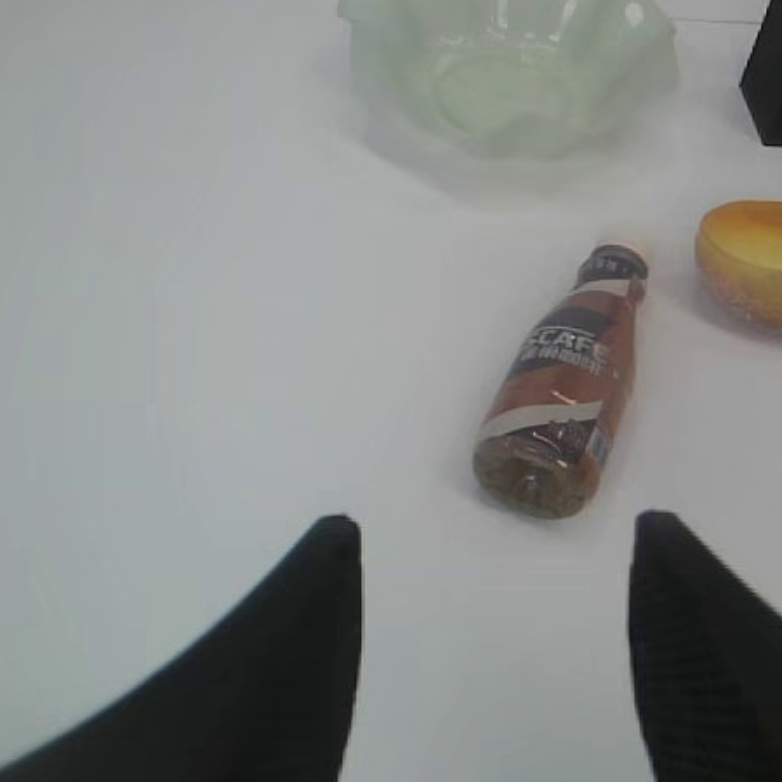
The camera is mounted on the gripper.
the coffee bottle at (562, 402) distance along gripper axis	22.8 cm.
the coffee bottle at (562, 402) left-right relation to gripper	Right.
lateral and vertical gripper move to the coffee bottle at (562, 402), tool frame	Right by 3.1 cm; down by 7.7 cm.
